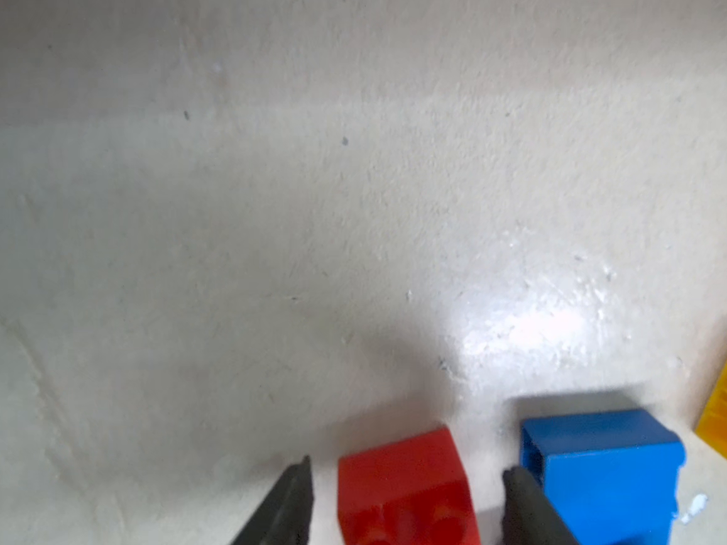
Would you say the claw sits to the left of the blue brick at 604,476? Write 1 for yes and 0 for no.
1
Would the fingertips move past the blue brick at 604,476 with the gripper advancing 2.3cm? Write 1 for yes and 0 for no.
1
